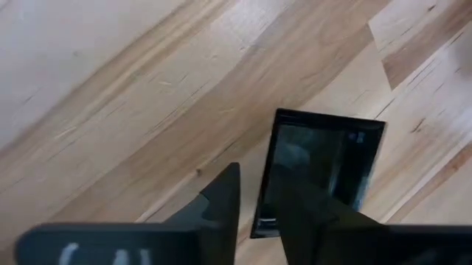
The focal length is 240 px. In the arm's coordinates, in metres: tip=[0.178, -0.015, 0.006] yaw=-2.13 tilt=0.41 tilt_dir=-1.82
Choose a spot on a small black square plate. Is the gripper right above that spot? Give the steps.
Small black square plate: pixel (318, 168)
Spot straight below the gripper: (255, 172)
Error right in the picture ≈ 0.030 m
Error up in the picture ≈ 0.001 m
Picture right, in the arm's axes = (cos(yaw), sin(yaw)) = (cos(-2.13), sin(-2.13)) = (-0.531, -0.848)
Picture up, in the arm's axes = (-sin(yaw), cos(yaw)) = (0.848, -0.531)
Move = error right × picture right + error up × picture up = 0.030 × (-0.531, -0.848) + 0.001 × (0.848, -0.531) = (-0.015, -0.026) m
Target = tip + move = (0.178, -0.015) + (-0.015, -0.026) = (0.163, -0.041) m
Length of the move = √((-0.015)² + (-0.026)²) = 0.030 m
Lined up (within 0.02 m)? 0.030 ≥ 0.02, so no
